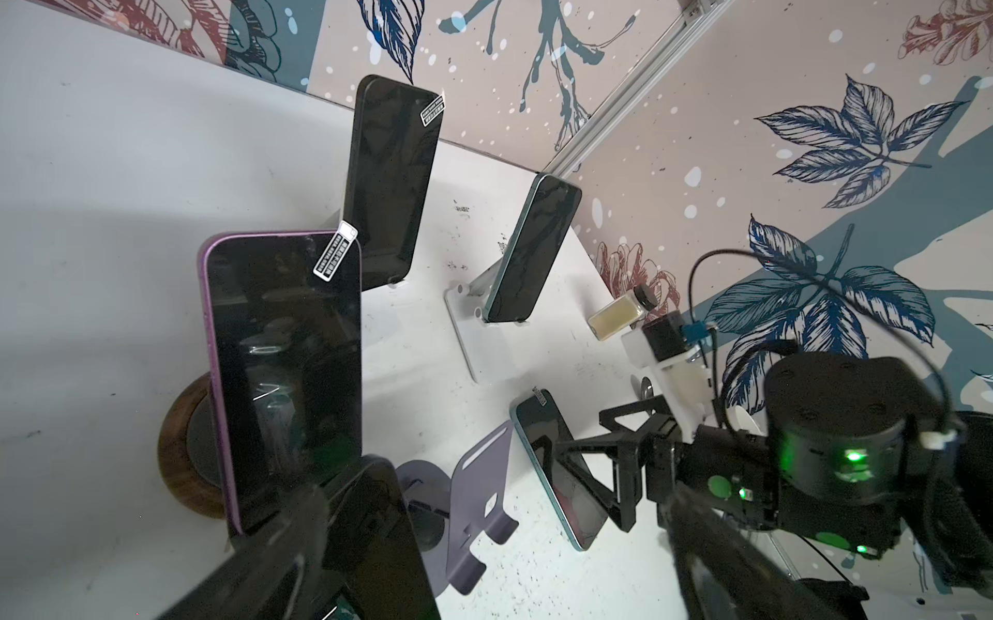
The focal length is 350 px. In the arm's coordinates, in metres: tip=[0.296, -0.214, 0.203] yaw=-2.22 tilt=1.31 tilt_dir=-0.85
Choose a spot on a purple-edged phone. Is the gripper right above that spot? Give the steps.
Purple-edged phone: at (281, 315)
Going straight down, the gripper lands at: (383, 548)
Offset right in the image ~ -0.070 m
Offset up in the image ~ 0.080 m
Image right, in the arm's axes = (cos(yaw), sin(yaw)) = (cos(-2.22), sin(-2.22)) = (-0.605, -0.797)
Image up, in the arm's axes = (-sin(yaw), cos(yaw)) = (0.797, -0.605)
Move = offset right * image right + offset up * image up = -0.070 * (-0.605, -0.797) + 0.080 * (0.797, -0.605) = (0.106, 0.007) m
Goal = tip + move = (0.296, -0.214) + (0.106, 0.007) = (0.402, -0.207) m
Distance to move = sqrt(0.106**2 + 0.007**2) = 0.106 m
Lined up (within 0.02 m)? 0.106 >= 0.02, so no
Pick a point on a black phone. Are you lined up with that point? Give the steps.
Black phone: at (398, 110)
Going straight down, the gripper lands at: (383, 548)
Offset right in the image ~ -0.064 m (measured parallel to the ground, though from here the point appears right of the landing spot)
Offset up in the image ~ 0.214 m
Image right, in the arm's axes = (cos(yaw), sin(yaw)) = (cos(-2.22), sin(-2.22)) = (-0.605, -0.797)
Image up, in the arm's axes = (-sin(yaw), cos(yaw)) = (0.797, -0.605)
Move = offset right * image right + offset up * image up = -0.064 * (-0.605, -0.797) + 0.214 * (0.797, -0.605) = (0.209, -0.078) m
Goal = tip + move = (0.296, -0.214) + (0.209, -0.078) = (0.505, -0.292) m
Distance to move = sqrt(0.209**2 + (-0.078)**2) = 0.223 m
Lined up (within 0.02 m)? 0.223 >= 0.02, so no
